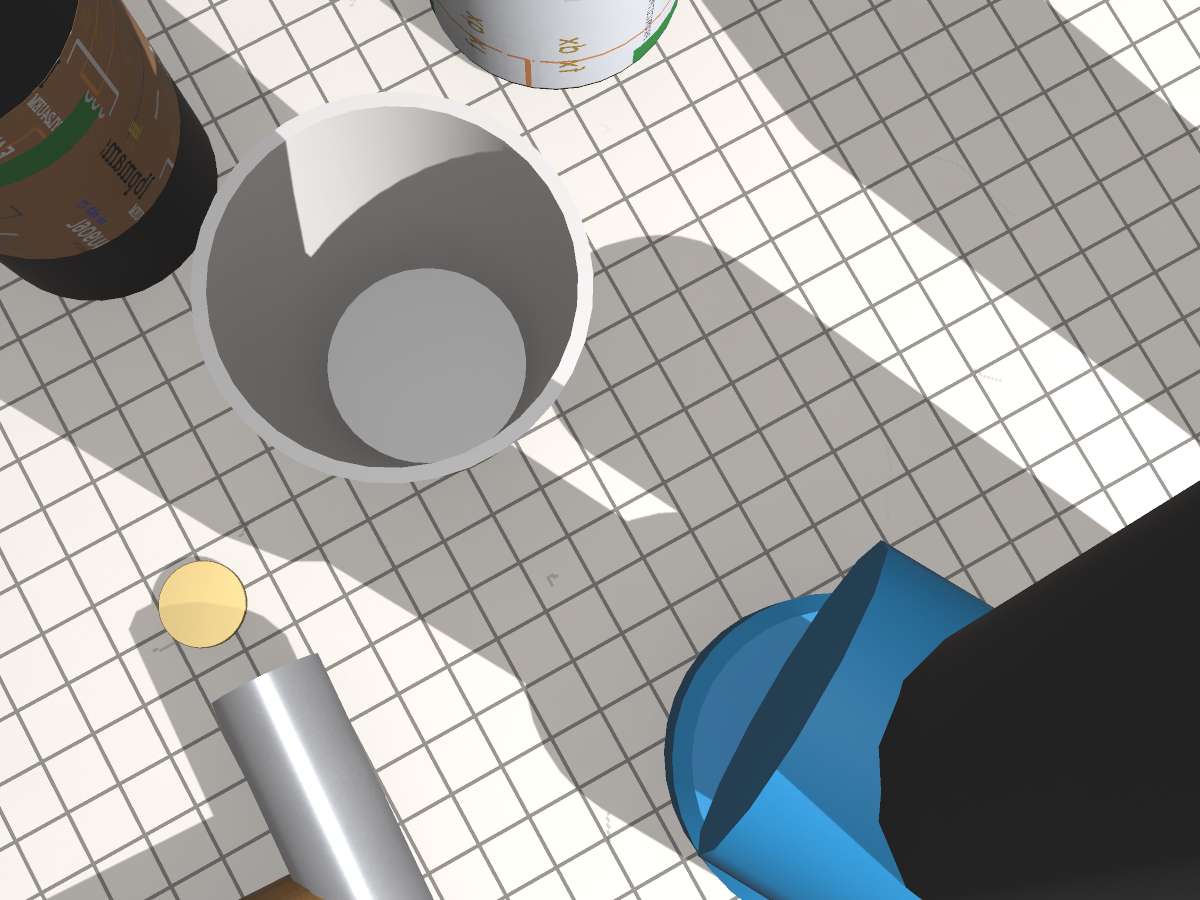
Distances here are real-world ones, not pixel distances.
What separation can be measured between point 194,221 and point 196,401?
44 millimetres

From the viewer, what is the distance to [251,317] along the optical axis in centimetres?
32.9

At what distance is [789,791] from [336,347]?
0.666 ft

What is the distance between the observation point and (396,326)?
1.266 ft

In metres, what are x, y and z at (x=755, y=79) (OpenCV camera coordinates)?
(0.040, -0.095, 0.402)

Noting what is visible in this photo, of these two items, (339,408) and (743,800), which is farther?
(339,408)

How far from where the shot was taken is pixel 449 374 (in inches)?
15.14

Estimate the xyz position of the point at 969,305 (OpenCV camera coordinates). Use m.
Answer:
(0.093, -0.036, 0.395)

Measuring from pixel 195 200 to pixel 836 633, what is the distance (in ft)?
0.694

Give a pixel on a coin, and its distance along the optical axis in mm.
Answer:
(202, 604), 377 mm

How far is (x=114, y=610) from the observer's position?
378 millimetres

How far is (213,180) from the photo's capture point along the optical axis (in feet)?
1.278

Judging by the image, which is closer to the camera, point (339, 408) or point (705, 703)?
point (705, 703)

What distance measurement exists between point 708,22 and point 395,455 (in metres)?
0.138

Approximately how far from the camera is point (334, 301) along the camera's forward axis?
377 mm

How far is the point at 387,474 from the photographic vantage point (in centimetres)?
29.9

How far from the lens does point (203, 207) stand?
1.259 ft

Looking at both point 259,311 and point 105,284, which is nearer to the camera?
point 259,311
